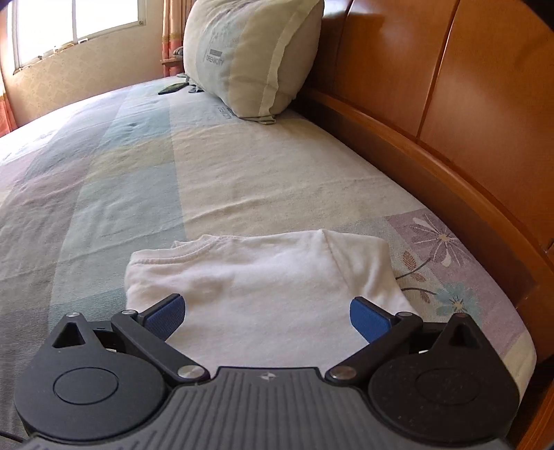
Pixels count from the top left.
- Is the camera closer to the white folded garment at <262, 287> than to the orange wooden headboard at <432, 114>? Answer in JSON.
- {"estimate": true}
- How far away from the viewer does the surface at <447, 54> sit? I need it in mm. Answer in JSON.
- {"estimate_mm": 229}
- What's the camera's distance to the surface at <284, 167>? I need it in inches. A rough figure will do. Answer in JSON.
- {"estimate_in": 15}
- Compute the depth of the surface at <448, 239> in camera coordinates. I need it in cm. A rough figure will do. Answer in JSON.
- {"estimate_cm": 28}
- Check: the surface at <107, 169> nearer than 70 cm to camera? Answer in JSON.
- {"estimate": true}
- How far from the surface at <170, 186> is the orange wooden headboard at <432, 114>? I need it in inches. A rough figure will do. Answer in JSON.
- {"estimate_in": 16}
